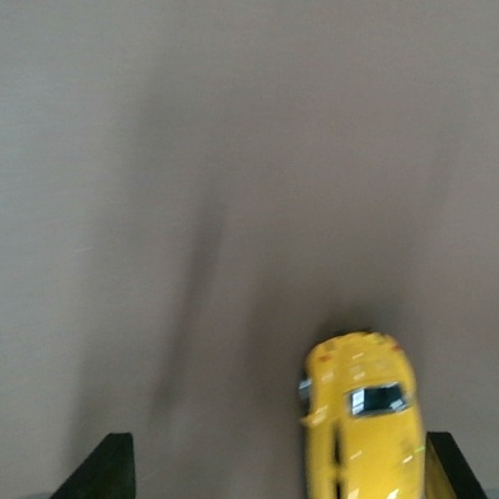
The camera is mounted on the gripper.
(1) Give the lateral move that would center the gripper on the yellow beetle car. Round it.
Solution: 3 cm right.
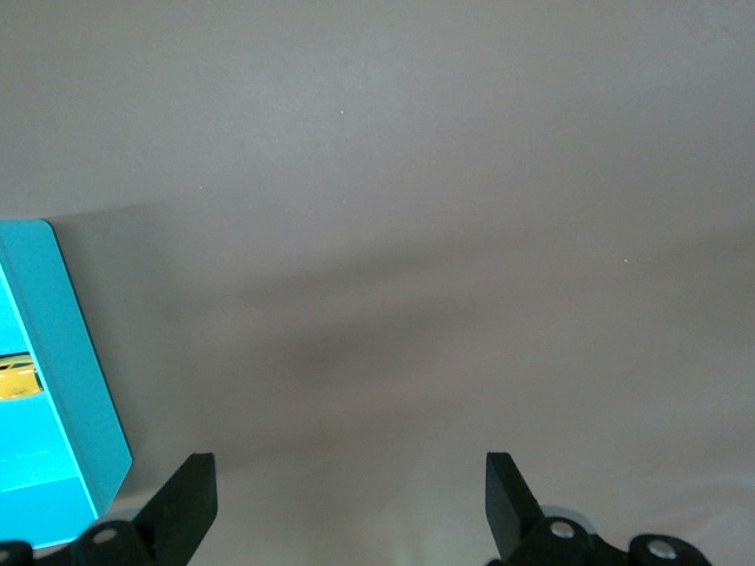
(2) Give the lateral move that would center the gripper on the cyan bin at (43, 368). Round it.
Solution: 30 cm left.
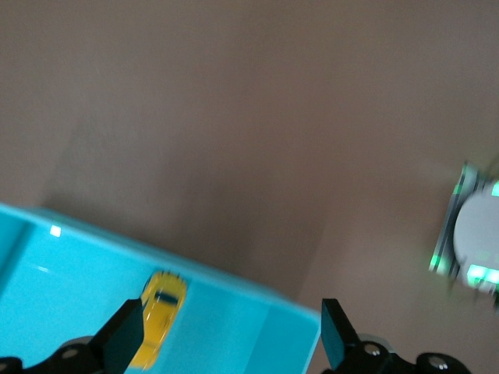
(3) Give the lateral move that would center the gripper on the yellow beetle car. Round it.
Solution: 8 cm left.
